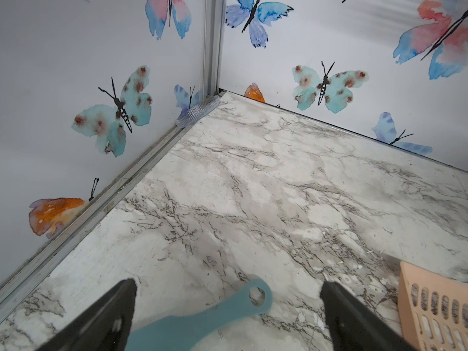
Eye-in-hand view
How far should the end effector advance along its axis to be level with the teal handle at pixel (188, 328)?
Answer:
about 4 centimeters
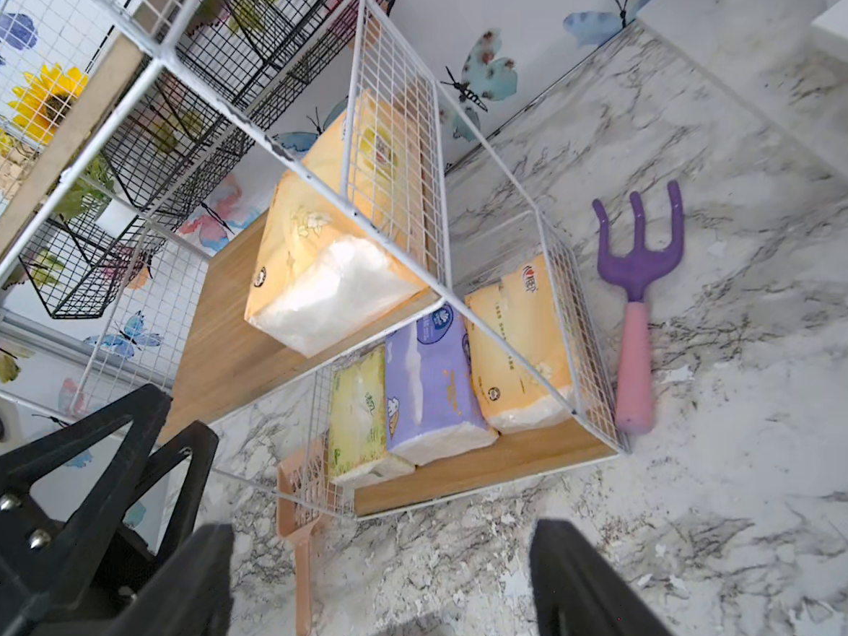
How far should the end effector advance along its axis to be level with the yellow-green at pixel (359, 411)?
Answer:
about 35 centimeters
